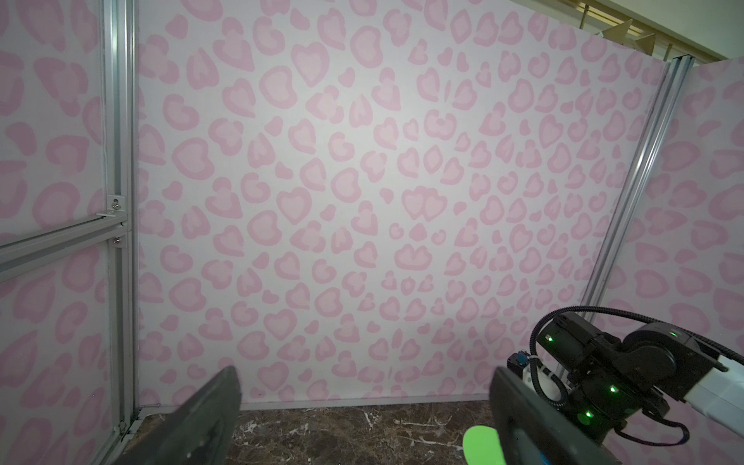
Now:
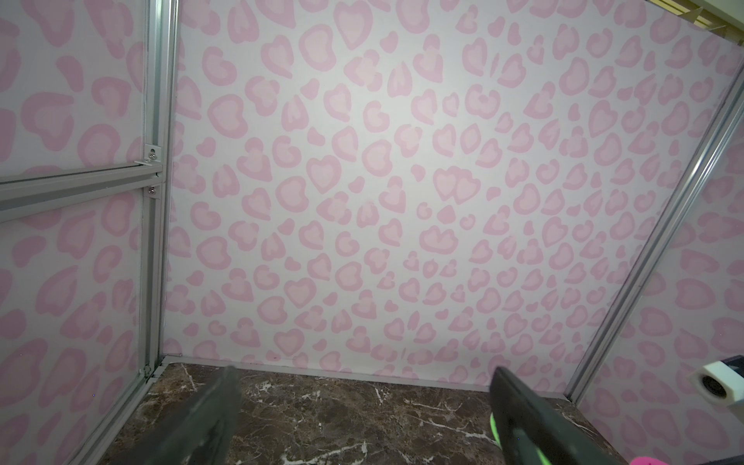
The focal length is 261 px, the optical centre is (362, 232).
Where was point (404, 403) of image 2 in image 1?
[394, 424]
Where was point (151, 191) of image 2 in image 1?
[117, 241]
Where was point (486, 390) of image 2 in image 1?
[474, 397]
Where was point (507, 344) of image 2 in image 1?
[490, 350]
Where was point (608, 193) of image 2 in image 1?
[565, 197]
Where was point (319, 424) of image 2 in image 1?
[308, 460]
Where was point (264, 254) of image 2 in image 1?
[240, 290]
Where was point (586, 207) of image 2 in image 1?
[547, 212]
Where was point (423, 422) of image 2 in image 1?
[414, 441]
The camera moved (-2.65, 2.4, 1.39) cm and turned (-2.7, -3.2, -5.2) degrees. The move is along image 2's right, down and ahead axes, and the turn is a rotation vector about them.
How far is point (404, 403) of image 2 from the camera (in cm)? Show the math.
Same point in image 1: (394, 424)
Lens distortion: small, but non-square pixels can throw off triangulation
Depth ≈ 63.2 cm
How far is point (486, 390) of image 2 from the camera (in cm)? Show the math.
Same point in image 1: (474, 397)
Lens distortion: small, but non-square pixels can throw off triangulation
Depth ≈ 74.3 cm
